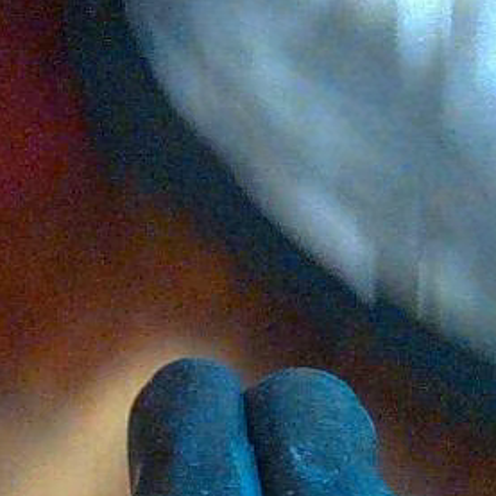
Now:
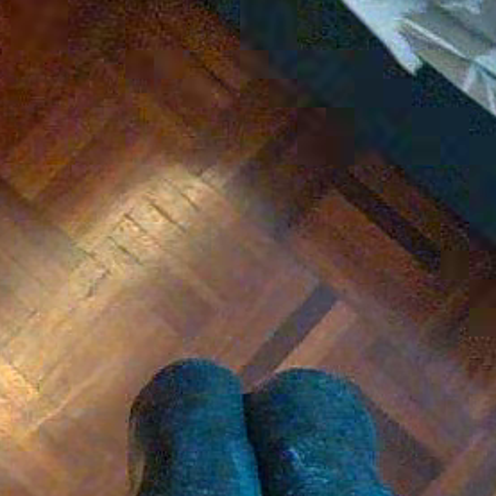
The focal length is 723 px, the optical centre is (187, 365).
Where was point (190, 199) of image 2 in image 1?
hidden
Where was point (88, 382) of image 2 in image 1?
out of view
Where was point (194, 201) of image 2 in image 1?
hidden
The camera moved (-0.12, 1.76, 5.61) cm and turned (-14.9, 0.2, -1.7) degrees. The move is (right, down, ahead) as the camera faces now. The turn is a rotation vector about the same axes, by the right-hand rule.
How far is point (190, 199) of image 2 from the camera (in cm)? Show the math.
Match in image 1: hidden, so can't triangulate
Estimated depth ≈ 67.5 cm
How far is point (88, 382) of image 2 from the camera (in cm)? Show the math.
Match in image 1: out of view, so can't triangulate
Estimated depth ≈ 66.9 cm
